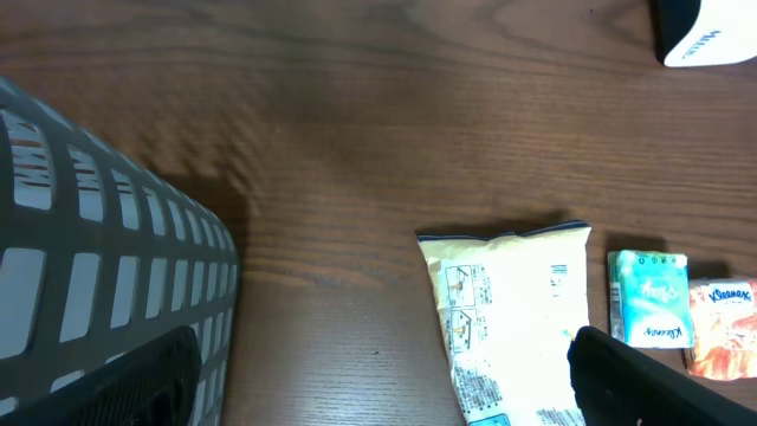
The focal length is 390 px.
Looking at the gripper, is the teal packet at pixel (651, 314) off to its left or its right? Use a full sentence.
In the photo, the teal packet at pixel (651, 314) is found to the right of the gripper.
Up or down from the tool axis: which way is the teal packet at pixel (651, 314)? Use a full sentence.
To aim directly at the teal packet at pixel (651, 314), the end effector must shift, in its own frame, down.
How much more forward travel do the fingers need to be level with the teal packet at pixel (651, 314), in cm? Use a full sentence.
The approach depth from the fingertips to the teal packet at pixel (651, 314) is about 15.7 cm.
